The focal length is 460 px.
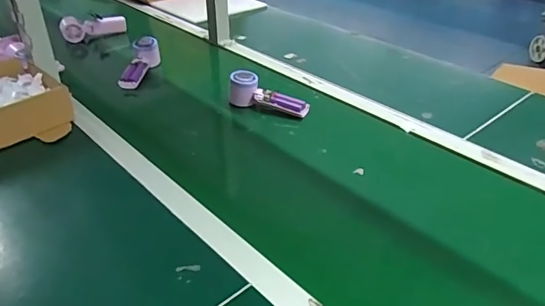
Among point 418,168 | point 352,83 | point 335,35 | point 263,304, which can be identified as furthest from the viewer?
point 335,35

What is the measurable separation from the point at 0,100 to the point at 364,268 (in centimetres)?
69.4

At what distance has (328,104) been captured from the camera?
912 millimetres

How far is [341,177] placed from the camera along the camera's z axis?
0.720m

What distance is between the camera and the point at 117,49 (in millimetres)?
1242

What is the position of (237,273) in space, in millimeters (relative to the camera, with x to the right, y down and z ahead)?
(-42, 146, 556)

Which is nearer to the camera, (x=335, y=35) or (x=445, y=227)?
(x=445, y=227)

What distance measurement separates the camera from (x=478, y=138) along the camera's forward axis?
809 mm

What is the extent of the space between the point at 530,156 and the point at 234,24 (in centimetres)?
84.8

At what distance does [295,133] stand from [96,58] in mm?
674

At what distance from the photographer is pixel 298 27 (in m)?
1.245

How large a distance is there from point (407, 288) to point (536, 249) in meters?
0.164

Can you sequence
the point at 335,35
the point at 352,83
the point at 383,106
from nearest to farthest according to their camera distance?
1. the point at 383,106
2. the point at 352,83
3. the point at 335,35

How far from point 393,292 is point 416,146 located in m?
0.260

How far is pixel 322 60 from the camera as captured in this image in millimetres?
1079

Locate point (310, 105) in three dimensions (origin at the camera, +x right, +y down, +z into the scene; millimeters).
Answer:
(74, -92, 901)

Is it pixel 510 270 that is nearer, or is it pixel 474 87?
pixel 510 270

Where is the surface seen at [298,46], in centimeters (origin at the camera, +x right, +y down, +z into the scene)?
(6.6, -26.5, 113.9)

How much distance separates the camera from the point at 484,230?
600mm

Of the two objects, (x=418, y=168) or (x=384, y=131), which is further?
(x=384, y=131)

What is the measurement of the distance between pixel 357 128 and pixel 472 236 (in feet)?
0.973

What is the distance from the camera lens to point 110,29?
1200 mm

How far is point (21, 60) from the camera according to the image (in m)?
0.932
